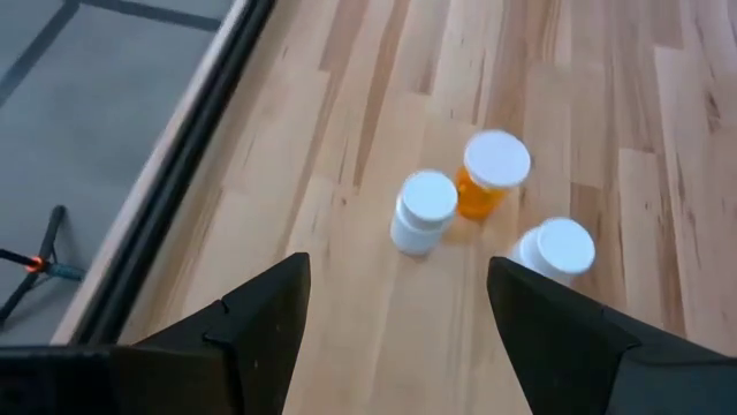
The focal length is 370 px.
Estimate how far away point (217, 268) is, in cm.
28.6
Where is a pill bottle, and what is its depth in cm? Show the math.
Position in the image: (495, 171)
Opposite edges: (464, 152), (506, 193)
Size in pixels = sqrt((506 - 464)^2 + (193 - 152)^2) = 59 px
True size ≈ 4.0 cm
Distance = focal length * true size / size in pixels = 370 * 4.0 / 59 = 25.1 cm
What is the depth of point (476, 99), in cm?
36.0
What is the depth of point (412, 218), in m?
0.239
